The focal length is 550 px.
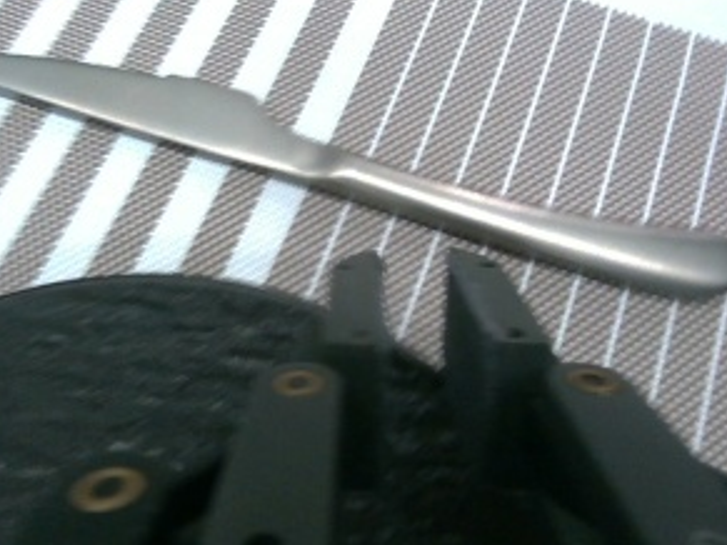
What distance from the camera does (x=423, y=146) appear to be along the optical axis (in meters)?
0.152

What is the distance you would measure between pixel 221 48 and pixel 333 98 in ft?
0.125

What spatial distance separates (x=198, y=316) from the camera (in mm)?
117

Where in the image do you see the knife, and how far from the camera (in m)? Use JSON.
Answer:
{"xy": [333, 171], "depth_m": 0.145}

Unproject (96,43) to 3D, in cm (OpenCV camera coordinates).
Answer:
(-8.0, -6.9, 16.1)

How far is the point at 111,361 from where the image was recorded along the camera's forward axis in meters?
0.117

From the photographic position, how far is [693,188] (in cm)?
15.0

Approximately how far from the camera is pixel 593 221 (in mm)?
143

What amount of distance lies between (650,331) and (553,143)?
0.057 metres

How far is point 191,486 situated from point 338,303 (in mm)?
34

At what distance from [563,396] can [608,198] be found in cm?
9.7

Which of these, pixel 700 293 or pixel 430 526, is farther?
pixel 700 293

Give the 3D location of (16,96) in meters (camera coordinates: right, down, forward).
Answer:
(-0.100, -0.051, 0.154)

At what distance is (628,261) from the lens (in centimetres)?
14.0

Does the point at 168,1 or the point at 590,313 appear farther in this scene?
the point at 168,1

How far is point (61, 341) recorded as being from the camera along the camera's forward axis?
117 millimetres

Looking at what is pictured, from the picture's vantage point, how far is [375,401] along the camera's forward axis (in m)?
0.076

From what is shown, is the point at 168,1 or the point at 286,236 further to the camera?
the point at 168,1
